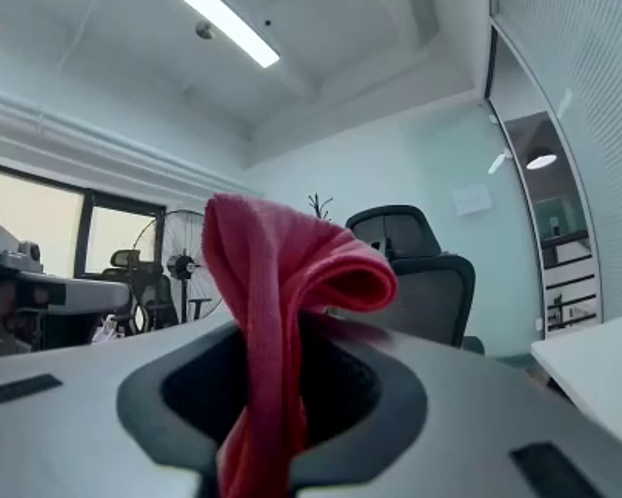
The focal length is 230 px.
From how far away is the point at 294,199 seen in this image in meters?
2.781

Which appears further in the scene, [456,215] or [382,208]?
[456,215]

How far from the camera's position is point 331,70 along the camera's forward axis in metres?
2.491

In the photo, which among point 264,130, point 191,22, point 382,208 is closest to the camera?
point 382,208

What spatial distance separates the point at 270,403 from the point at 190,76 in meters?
3.301

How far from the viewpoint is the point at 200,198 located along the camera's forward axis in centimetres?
277.3

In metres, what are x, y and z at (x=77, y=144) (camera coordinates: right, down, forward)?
(-1.983, -0.801, 1.256)

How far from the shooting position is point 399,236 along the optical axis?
2.536ft

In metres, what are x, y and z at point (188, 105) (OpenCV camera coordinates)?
(-1.599, -1.848, 2.402)

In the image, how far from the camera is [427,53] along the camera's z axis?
1994 millimetres

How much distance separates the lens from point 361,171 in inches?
92.57

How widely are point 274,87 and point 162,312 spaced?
9.752 ft

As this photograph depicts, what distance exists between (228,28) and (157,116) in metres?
1.455

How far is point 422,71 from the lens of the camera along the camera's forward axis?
6.634 feet

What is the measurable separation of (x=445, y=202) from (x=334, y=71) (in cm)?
218.9

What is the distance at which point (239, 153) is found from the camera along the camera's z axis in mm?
3216

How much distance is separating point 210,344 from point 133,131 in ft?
9.342

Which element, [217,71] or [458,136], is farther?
[217,71]

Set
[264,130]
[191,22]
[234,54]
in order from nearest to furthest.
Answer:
[191,22]
[234,54]
[264,130]

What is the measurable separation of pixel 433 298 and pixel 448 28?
8.919 ft

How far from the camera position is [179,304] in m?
2.276

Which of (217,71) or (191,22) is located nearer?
(191,22)

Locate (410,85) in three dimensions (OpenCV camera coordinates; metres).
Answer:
(1.160, -1.726, 2.093)
